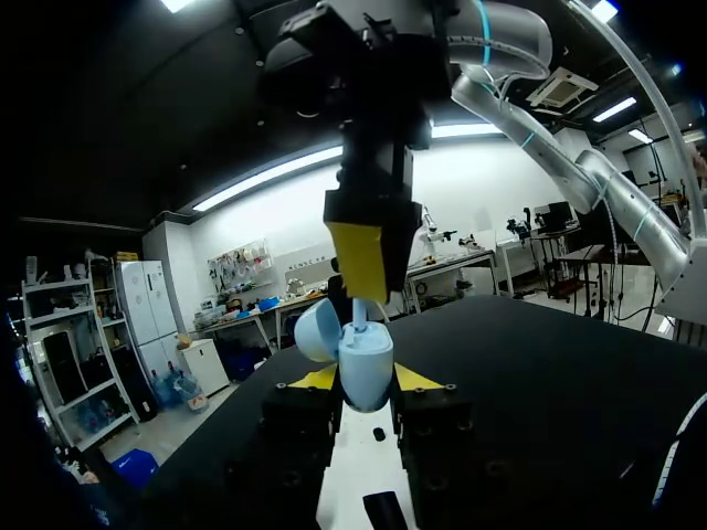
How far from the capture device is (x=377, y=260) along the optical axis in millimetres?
86

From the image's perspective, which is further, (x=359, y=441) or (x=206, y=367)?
(x=206, y=367)

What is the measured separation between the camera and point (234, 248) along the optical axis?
3.140 meters

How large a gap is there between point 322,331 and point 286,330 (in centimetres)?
292.2

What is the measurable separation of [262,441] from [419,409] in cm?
5.7

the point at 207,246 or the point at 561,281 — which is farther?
the point at 207,246

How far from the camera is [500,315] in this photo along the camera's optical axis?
45.2 cm

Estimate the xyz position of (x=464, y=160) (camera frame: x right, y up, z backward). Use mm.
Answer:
(1445, 1798, -3035)

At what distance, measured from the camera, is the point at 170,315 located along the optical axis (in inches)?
95.59

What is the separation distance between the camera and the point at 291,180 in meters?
3.157

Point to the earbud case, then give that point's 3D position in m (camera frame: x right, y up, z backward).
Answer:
(367,374), at (-0.001, -0.043, -0.096)

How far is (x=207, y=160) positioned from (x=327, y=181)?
1.993 metres

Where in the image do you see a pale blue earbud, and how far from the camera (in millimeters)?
(359,313), 106 millimeters

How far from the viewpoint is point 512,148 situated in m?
3.043

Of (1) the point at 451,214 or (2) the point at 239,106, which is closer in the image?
(2) the point at 239,106

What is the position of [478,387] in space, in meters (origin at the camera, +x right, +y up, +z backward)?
(0.137, -0.137, -0.248)

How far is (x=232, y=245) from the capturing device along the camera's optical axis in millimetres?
3142

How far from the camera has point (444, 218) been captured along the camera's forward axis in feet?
10.013

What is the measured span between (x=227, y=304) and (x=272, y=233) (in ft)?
4.247
